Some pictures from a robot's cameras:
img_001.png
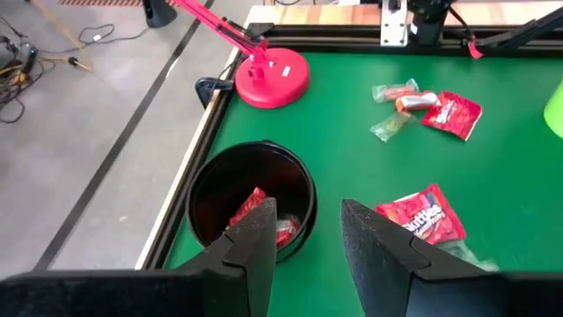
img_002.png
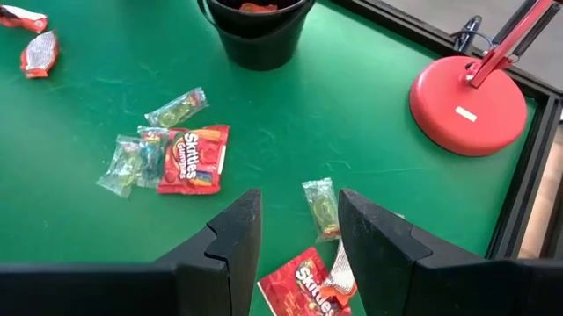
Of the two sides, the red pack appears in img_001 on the right.
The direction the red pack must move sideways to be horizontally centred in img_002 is right.
